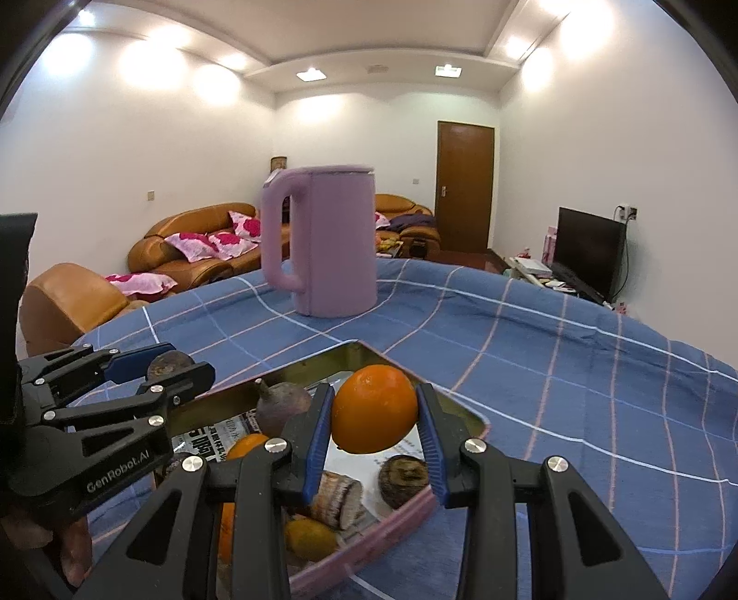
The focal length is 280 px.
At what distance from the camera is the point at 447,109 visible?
3.27 m

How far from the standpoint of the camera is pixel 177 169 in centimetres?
210.9

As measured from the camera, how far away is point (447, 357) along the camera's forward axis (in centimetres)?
31.4

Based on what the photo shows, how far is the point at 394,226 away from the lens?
131.10 inches

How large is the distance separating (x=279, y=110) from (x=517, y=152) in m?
3.67

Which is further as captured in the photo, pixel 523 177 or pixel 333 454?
pixel 523 177

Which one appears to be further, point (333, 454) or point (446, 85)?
point (446, 85)

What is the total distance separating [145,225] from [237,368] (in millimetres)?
2708

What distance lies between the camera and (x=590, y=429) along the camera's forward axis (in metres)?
0.19

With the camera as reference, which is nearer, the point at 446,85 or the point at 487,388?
the point at 487,388

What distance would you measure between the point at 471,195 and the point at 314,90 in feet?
9.85

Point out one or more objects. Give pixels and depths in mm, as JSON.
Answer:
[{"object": "orange", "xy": [375, 409], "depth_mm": 99}]

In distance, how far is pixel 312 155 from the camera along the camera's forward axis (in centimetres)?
380.7

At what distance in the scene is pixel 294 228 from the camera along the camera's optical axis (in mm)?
361

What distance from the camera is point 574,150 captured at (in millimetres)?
1475

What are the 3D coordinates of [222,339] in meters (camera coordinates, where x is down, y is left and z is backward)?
(0.028, 0.194, -0.329)

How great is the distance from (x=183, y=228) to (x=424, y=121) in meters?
3.50

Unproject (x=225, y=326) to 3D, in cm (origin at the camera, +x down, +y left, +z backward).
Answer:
(1.2, 20.5, -35.9)
